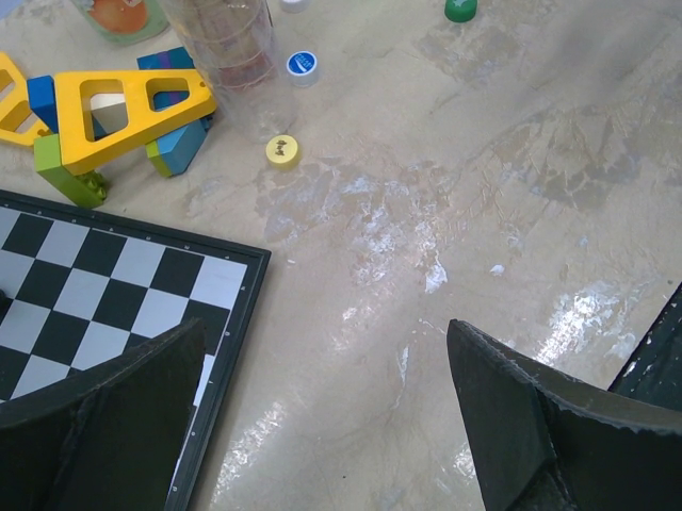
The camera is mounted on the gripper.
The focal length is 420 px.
Input: If both were identical tools, which would look larger to this wrist camera, the bottle @ (228, 39) or the white cap @ (302, 64)?
Output: the bottle
Input: If a point cloud filter discards everything nearer than a cutoff distance, which of the bottle @ (228, 39) or the white cap @ (302, 64) could survive while the other is cut?
Output: the white cap
